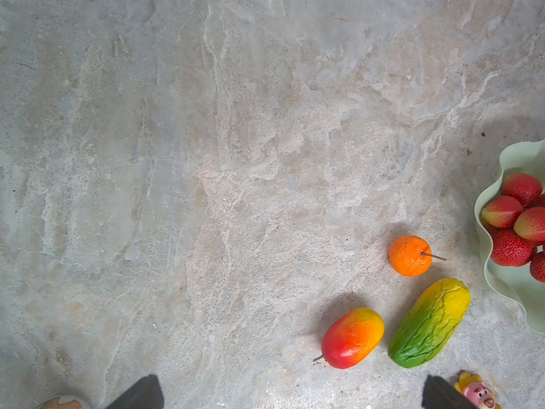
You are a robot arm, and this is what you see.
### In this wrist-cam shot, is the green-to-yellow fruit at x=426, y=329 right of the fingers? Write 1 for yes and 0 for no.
1

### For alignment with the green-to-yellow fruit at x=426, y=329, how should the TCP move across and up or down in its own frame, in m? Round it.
right by 0.16 m and down by 0.16 m

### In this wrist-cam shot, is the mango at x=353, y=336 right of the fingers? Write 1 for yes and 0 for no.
1

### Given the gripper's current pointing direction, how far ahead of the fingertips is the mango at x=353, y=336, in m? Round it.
0.17 m

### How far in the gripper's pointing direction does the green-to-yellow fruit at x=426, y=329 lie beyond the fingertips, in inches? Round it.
7 in

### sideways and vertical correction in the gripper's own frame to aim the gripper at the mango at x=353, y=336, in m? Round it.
right by 0.07 m and down by 0.16 m

